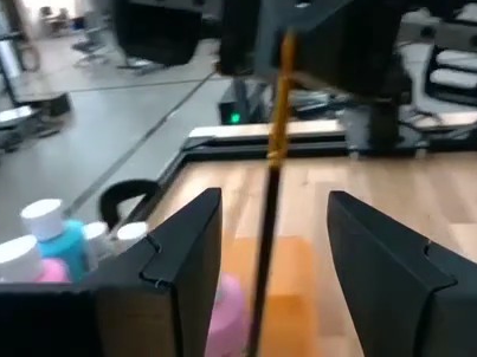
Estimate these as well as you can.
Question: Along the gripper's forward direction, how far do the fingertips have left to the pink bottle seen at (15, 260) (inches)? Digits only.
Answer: 4.2

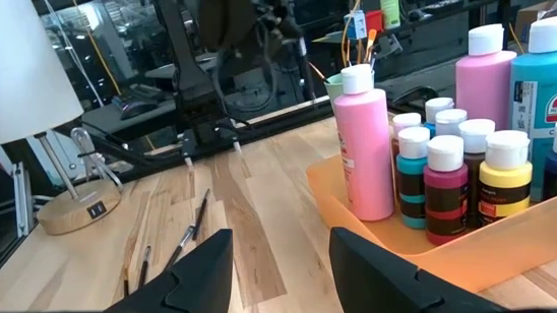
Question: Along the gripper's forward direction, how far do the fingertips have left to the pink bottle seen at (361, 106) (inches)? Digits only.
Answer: 8.5

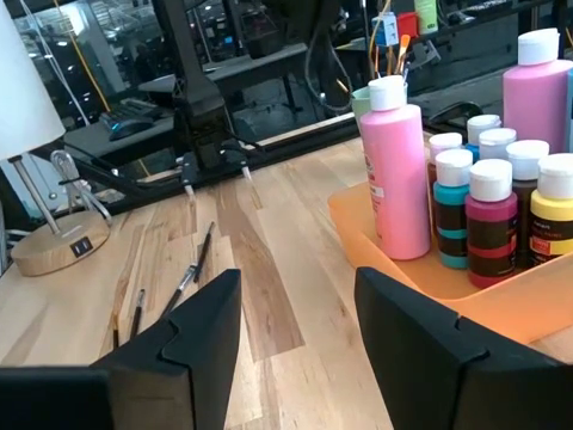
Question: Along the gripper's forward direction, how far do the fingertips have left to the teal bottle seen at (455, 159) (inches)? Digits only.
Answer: 7.8

